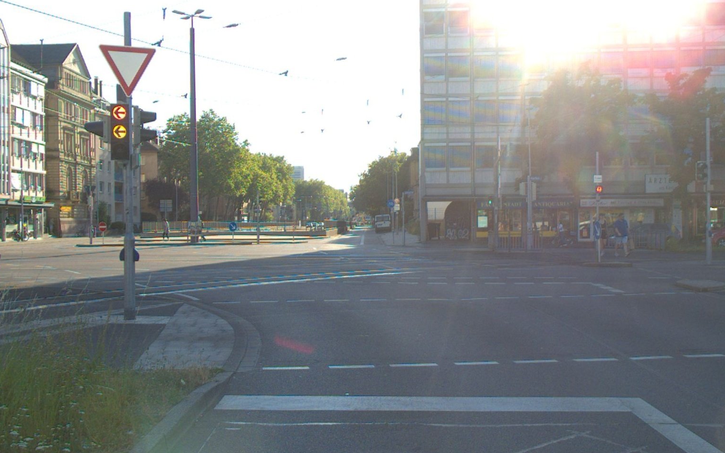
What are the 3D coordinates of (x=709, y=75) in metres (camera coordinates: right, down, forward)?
(24.36, -10.10, 53.34)

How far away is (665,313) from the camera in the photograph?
496 inches

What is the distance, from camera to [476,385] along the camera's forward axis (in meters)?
7.25

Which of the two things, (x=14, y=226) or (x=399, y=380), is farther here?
(x=14, y=226)

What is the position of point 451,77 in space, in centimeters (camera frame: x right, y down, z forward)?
(642, -1024, 5505)

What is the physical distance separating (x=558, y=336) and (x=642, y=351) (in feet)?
4.69

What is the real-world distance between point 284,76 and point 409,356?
42.7ft

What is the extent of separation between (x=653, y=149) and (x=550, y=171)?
8.72 m

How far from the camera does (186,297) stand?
607 inches

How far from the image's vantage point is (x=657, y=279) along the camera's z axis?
18755 mm

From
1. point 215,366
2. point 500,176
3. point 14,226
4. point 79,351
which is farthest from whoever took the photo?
point 14,226

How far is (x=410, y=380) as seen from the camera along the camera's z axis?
24.3ft

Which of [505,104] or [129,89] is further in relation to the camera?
[505,104]

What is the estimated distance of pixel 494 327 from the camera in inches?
437

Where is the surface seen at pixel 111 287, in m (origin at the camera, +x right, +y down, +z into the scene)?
(-5.75, 1.34, 17.72)

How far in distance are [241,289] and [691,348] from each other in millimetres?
10344

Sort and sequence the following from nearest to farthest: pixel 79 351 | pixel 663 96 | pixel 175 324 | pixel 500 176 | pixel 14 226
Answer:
pixel 79 351 < pixel 175 324 < pixel 500 176 < pixel 663 96 < pixel 14 226

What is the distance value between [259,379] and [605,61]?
5138 cm

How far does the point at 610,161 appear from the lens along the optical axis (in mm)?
51404

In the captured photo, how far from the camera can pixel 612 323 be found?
11.4 m

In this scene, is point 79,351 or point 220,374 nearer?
point 79,351

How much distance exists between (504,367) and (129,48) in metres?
7.32

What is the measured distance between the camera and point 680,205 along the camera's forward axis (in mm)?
53559
